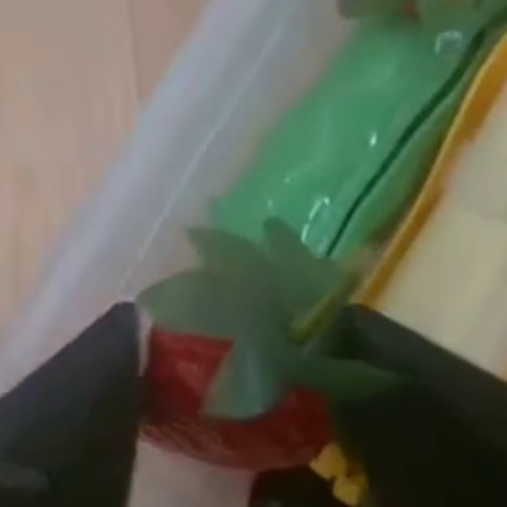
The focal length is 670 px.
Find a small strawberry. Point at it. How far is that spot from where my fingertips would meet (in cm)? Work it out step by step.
Where the fingertips would meet: at (229, 348), depth: about 10.9 cm
Small strawberry: at (242, 379), depth: about 9.1 cm
Ahead = object depth - fingertip depth = 9.1 - 10.9 = -1.8 cm
Right of the fingertips: about 0.0 cm
Down from the fingertips: about 0.1 cm
Straight-line distance = sqrt(ahead^2 + right^2 + down^2) = sqrt((-1.8)^2 + 0.0^2 + 0.1^2) = 1.8 cm
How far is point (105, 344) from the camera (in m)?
0.09
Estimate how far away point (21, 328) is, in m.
0.17
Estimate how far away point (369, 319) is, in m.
0.10
